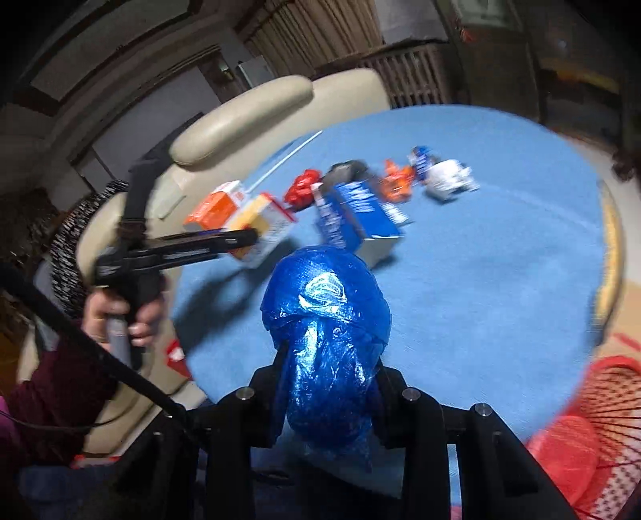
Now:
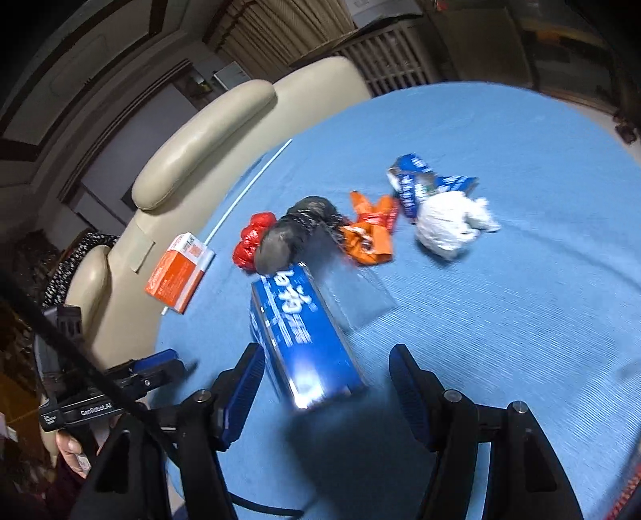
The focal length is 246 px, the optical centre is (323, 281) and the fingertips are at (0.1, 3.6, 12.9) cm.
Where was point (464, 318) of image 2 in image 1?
[451, 228]
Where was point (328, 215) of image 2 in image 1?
[367, 171]
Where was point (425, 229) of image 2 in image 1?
[432, 180]
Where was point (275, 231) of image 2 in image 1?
[338, 167]
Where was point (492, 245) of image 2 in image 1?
[472, 196]
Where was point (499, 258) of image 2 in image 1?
[476, 202]
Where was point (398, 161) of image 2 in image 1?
[416, 148]
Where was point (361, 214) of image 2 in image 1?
[389, 173]
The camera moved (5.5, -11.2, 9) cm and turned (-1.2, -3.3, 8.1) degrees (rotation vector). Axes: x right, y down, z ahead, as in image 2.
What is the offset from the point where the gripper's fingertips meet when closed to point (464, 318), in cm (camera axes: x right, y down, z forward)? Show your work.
Match in image 1: (451, 228)
Lens distortion: too large to triangulate
Depth ≈ 14.4 cm
Right of the camera ≈ 9.4 cm
Down from the camera ≈ 2.5 cm
From the fingertips = (right, down, depth) - fingertips = (9.4, 2.5, 14.4) - (0.1, 3.6, 12.9) = (9.3, -1.1, 1.5) cm
Would the fingertips close on that exact spot? no
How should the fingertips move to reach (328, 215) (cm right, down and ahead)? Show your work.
Match in image 1: (367, 171)
Lens distortion: too large to triangulate
Depth ≈ 23.0 cm
Right of the camera = (x - centre x) * depth / focal length = (328 - 323) * 23.0 / 246 = 0.5 cm
Down from the camera = (y - centre y) * depth / focal length = (215 - 281) * 23.0 / 246 = -6.2 cm
From the fingertips = (right, down, depth) - fingertips = (0.5, -6.2, 23.0) - (0.1, 3.6, 12.9) = (0.4, -9.8, 10.1) cm
Would the fingertips close on that exact spot? no
